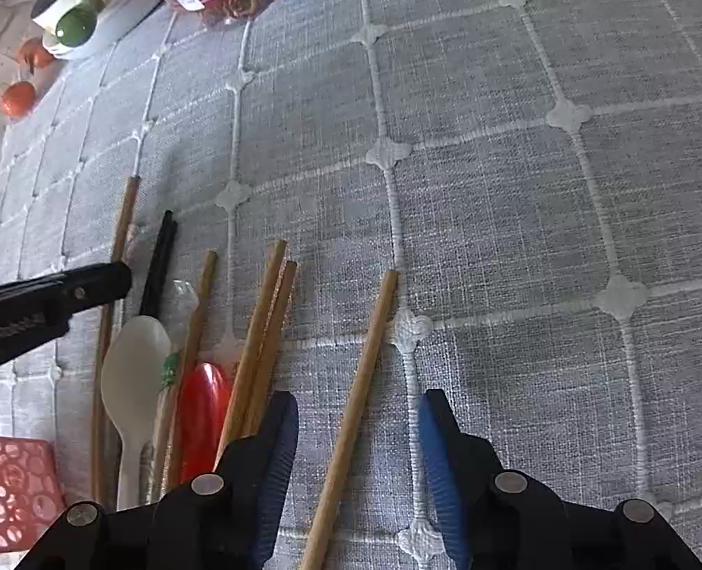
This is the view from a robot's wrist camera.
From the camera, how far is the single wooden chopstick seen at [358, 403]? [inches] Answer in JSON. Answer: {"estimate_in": 5.4}
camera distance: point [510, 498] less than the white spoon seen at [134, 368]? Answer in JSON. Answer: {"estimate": true}
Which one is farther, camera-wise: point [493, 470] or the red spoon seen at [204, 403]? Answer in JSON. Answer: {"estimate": "red spoon seen at [204, 403]"}
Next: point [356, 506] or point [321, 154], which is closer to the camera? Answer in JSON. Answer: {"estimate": "point [356, 506]"}
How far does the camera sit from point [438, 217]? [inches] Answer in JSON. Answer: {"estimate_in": 5.7}
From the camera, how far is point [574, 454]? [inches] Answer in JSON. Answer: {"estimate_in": 4.3}
